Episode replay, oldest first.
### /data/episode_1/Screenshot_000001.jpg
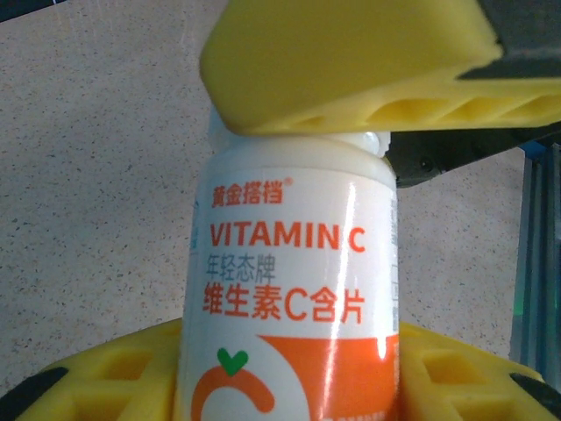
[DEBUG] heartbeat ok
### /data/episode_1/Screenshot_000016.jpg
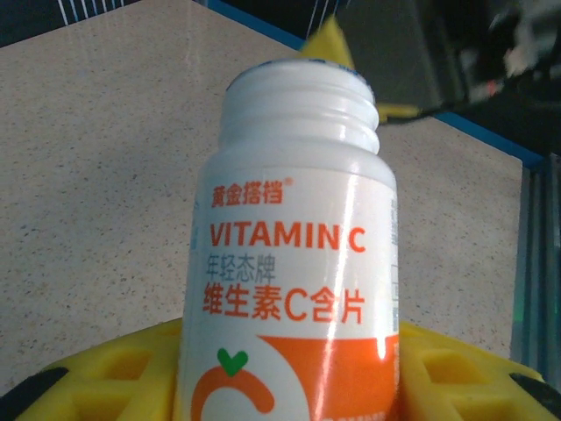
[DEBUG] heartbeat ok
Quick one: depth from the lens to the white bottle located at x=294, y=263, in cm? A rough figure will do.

5

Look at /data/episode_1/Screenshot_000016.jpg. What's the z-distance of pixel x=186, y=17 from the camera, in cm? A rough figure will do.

60

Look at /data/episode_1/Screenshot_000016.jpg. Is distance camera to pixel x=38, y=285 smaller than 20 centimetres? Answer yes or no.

No

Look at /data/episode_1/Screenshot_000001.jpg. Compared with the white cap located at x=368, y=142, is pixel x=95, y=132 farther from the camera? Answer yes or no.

Yes

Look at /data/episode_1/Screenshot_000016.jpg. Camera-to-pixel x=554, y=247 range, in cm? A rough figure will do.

42

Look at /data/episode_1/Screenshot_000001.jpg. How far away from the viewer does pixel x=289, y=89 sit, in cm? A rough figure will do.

5

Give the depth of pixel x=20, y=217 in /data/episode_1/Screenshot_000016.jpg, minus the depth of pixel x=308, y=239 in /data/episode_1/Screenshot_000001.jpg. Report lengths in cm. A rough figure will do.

25

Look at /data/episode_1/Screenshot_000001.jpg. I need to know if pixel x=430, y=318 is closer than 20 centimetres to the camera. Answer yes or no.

No

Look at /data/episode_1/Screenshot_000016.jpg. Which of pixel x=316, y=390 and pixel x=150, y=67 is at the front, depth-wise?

pixel x=316, y=390

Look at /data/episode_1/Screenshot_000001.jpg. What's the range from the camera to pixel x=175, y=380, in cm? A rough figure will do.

6

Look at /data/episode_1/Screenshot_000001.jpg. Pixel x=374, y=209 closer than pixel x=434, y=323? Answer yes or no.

Yes

